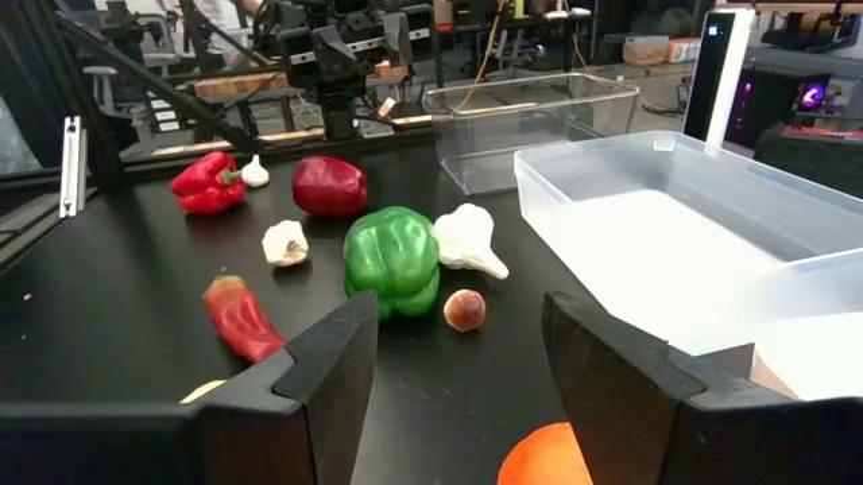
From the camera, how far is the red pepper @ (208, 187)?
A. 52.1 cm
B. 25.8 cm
A. 52.1 cm
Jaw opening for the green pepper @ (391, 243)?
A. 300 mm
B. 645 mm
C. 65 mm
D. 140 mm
C. 65 mm
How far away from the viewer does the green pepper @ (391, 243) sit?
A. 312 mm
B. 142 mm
A. 312 mm
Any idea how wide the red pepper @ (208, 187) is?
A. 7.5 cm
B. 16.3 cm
A. 7.5 cm
